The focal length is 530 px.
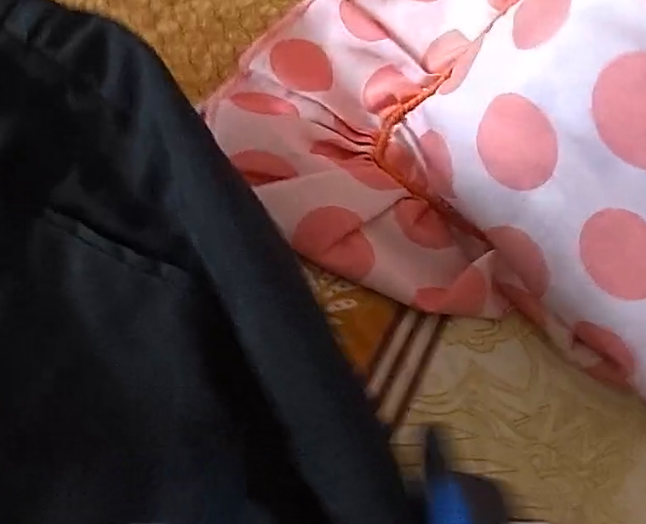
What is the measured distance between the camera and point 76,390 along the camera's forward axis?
4.27 inches

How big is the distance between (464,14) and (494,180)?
0.172ft

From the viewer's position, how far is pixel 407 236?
0.16 meters

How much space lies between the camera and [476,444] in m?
0.14

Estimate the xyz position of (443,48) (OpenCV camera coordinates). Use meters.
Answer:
(0.037, -0.069, 0.154)

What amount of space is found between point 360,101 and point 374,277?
6.6cm

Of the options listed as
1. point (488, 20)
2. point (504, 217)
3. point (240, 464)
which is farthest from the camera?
point (504, 217)

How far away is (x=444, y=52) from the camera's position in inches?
6.05

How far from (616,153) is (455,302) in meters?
0.07

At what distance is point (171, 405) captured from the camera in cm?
10.9

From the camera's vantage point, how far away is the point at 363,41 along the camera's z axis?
0.593 feet

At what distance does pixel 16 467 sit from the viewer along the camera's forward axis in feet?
0.32

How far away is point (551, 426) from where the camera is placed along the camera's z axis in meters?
0.14

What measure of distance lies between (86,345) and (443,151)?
12.0cm

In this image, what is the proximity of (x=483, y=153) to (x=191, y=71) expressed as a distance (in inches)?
4.03

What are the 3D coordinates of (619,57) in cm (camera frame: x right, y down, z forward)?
(7.0, -5.1, 10.5)

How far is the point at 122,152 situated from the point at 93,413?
66mm

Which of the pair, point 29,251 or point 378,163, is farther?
point 378,163

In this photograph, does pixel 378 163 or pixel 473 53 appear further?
pixel 378 163

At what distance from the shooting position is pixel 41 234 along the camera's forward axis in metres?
0.12

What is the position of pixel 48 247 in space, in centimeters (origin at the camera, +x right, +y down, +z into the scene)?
(-7.1, -0.5, 12.3)

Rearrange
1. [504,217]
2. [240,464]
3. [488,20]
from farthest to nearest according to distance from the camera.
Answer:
1. [504,217]
2. [488,20]
3. [240,464]

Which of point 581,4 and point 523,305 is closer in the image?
point 581,4
